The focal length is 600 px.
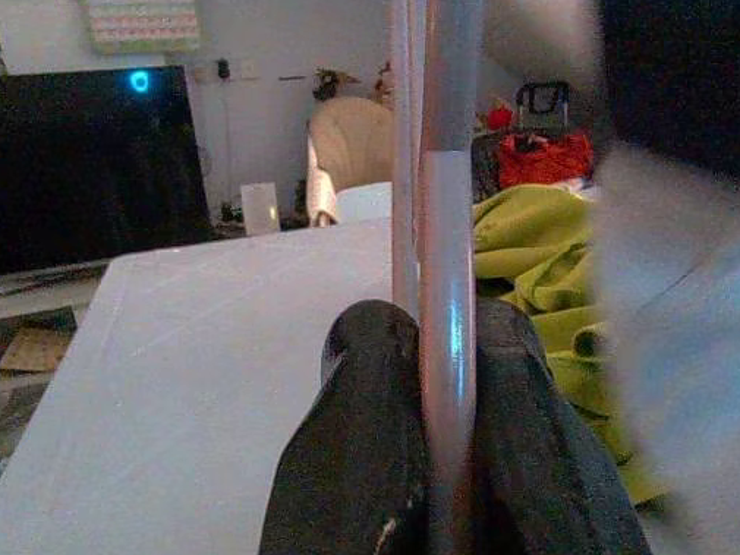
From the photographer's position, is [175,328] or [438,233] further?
[175,328]

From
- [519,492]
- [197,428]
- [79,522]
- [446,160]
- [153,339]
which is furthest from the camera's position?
[153,339]

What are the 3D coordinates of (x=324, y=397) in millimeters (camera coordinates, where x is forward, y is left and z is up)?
(71, 5, -14)

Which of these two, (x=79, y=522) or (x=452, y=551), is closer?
(x=452, y=551)

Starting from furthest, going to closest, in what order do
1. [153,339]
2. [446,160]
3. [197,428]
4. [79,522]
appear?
[153,339] > [197,428] > [79,522] > [446,160]

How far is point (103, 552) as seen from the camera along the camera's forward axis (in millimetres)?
248

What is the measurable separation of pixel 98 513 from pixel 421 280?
0.26 metres

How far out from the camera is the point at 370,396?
68 mm

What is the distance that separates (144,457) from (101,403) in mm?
80

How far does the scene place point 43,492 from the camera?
0.29 meters

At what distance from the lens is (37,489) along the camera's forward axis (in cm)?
29.3

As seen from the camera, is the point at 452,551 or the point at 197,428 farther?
the point at 197,428

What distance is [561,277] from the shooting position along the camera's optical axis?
1.156 feet

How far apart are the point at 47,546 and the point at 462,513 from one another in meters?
0.26

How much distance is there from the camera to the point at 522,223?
405 mm

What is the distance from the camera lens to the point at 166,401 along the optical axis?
372 millimetres

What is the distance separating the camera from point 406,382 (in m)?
0.07

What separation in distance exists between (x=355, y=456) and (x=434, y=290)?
23 mm

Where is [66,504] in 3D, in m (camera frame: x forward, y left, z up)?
(0.281, 0.141, -0.106)

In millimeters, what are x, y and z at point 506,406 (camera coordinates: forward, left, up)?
(65, -15, -14)

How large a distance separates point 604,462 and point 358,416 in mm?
26

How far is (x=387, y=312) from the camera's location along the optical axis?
0.286 feet
